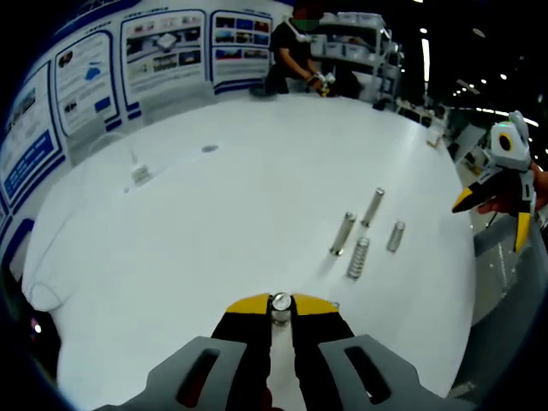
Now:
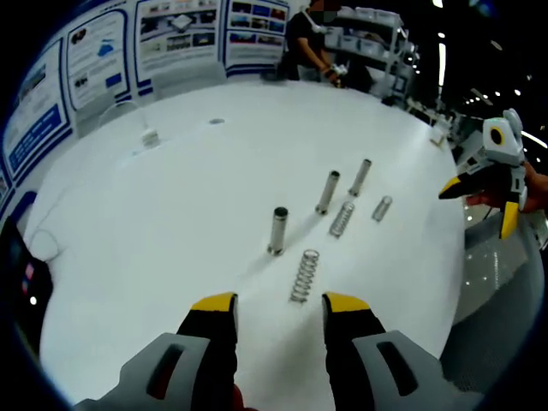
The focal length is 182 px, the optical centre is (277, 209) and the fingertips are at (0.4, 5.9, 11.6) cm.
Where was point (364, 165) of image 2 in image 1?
[376, 196]
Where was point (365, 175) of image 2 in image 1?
[377, 205]
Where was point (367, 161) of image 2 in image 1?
[379, 190]
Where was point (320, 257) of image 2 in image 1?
[340, 302]
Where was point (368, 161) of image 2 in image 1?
[380, 190]
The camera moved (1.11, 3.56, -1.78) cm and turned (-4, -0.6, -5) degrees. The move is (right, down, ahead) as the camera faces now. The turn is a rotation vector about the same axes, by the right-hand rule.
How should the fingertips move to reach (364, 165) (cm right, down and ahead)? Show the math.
Same point in image 1: (376, 196)
Lens distortion: too large to triangulate
Depth by eye ≈ 21.1 cm
Right of the camera ≈ 11.3 cm
Down from the camera ≈ -5.7 cm
Offset = (right, down, depth) - fingertips = (11.3, -5.7, 21.1) - (0.4, 5.9, 11.6) = (10.9, -11.6, 9.5) cm
Between the fingers? no
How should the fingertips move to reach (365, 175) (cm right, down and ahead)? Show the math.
Same point in image 1: (377, 205)
Lens distortion: too large to triangulate
Depth by eye ≈ 22.1 cm
Right of the camera ≈ 11.8 cm
Down from the camera ≈ -4.6 cm
Offset = (right, down, depth) - fingertips = (11.8, -4.6, 22.1) - (0.4, 5.9, 11.6) = (11.4, -10.5, 10.5) cm
Between the fingers? no
